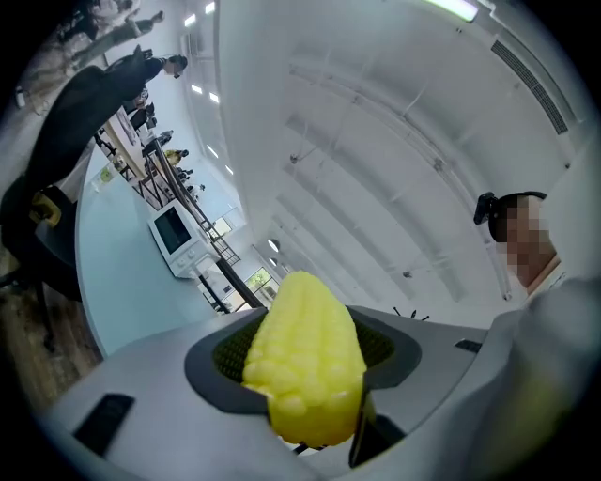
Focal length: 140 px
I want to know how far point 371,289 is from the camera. About 4.56 m from the camera.
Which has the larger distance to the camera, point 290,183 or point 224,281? Point 224,281.
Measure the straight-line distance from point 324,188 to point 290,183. Best guess: 1.26 m.
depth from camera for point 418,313 Somewhere near 3.53 m.
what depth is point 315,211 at Point 315,211 sits about 4.25 m away.
